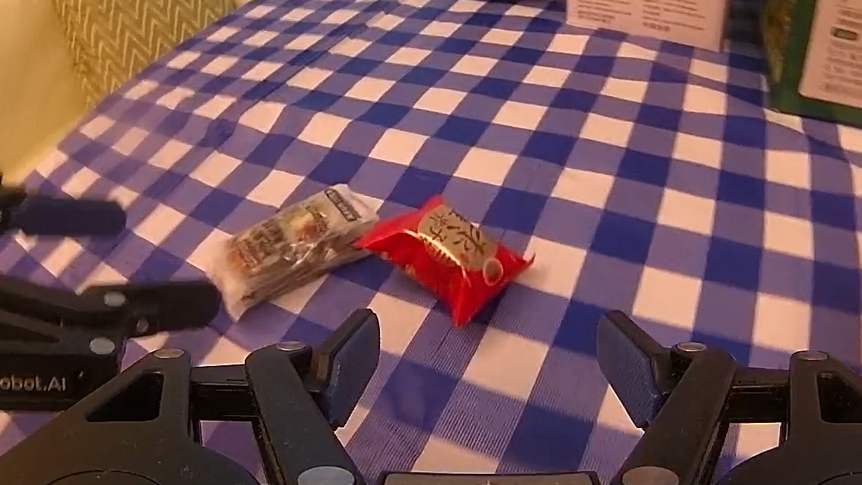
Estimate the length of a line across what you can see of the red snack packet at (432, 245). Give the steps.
Real span ≈ 5.4 cm
Edges: (397, 217), (495, 295)
Span in the image = √((495 − 397)² + (295 − 217)²) = 125 px
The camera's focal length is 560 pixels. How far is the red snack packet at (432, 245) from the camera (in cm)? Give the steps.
Distance from the camera = focal length × real span / span in the image = 560 × 5.4 / 125 = 24.2 cm
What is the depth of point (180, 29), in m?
1.019
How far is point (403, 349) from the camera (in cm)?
22.5
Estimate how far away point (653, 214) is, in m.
0.272
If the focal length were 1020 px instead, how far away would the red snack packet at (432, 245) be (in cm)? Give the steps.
Distance from the camera = focal length × real span / span in the image = 1020 × 5.4 / 125 = 44.1 cm
